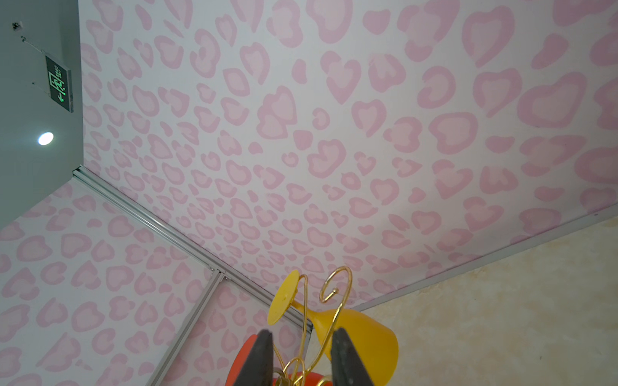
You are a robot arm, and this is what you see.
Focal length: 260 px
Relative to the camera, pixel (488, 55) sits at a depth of 36.3 centimeters.
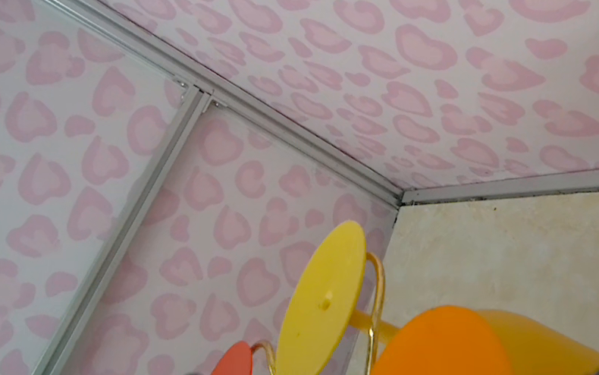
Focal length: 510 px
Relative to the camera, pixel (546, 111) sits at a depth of 51.3 centimeters.
